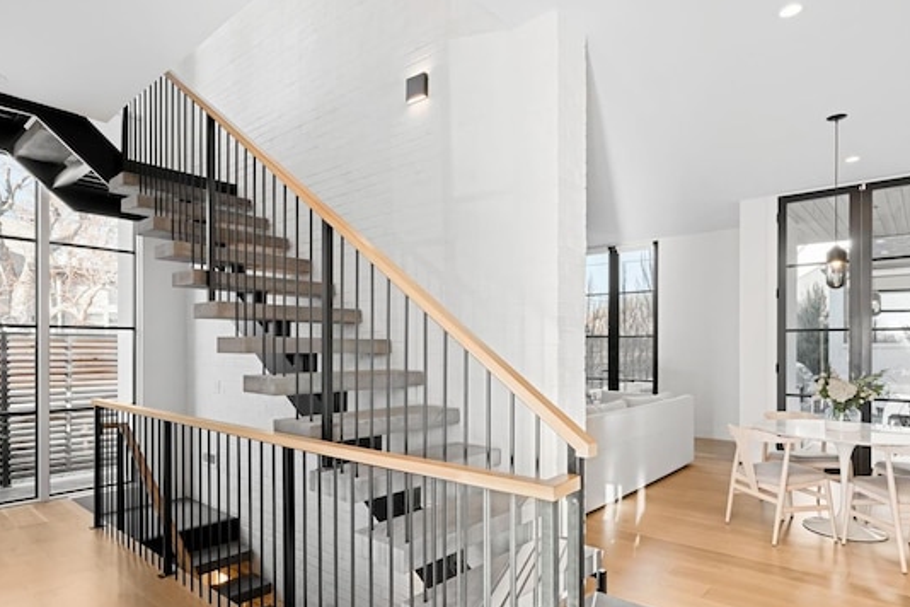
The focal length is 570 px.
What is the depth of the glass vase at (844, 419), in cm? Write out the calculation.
Opposite edges: (826, 418), (862, 422)
Real span ≈ 28.5 cm
Span in pixels = sqrt((862 - 826)^2 + (422 - 418)^2) = 36 px
Depth = focal length * real span / span in pixels = 570 * 28.5 / 36 = 451.2 cm
